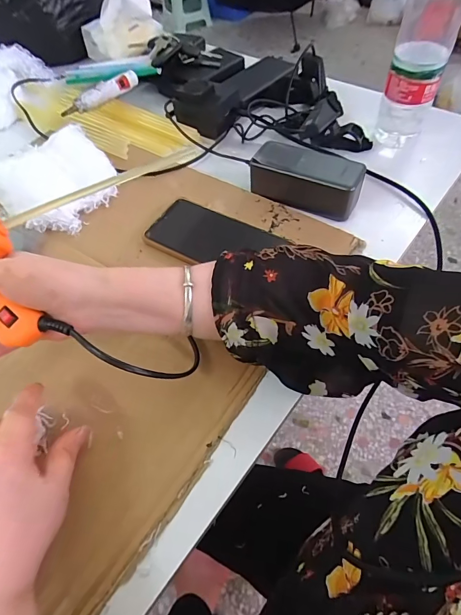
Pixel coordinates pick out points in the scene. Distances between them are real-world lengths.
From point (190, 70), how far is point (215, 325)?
0.56 metres

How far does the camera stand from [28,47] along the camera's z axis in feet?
2.35

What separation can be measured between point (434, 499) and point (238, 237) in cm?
33.6

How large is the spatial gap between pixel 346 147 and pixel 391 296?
1.129ft

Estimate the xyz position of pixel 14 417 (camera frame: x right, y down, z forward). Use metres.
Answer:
(-0.150, 0.077, 0.256)

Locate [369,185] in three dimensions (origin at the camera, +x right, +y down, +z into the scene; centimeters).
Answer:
(18.0, -15.8, 47.0)

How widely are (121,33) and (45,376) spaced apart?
0.66 m

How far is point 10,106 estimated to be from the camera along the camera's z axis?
0.64 meters

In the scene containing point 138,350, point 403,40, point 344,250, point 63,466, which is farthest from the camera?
point 403,40

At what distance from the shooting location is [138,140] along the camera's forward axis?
56.4cm

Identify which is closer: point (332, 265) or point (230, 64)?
point (332, 265)

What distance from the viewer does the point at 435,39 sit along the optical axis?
443 millimetres

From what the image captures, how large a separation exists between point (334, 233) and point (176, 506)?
32.4 centimetres

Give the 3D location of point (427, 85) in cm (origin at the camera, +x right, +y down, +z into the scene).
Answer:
(24.1, -27.2, 44.5)

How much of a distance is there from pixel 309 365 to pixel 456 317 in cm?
12.4

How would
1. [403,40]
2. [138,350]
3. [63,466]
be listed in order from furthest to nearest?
[403,40] > [138,350] > [63,466]

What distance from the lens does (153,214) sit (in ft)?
1.53

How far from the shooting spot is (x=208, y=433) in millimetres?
300

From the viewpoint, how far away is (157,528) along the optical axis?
0.27m

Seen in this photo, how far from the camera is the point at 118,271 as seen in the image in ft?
0.97

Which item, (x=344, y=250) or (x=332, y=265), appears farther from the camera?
(x=344, y=250)

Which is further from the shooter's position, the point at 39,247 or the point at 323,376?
the point at 39,247

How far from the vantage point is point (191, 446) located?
0.965ft
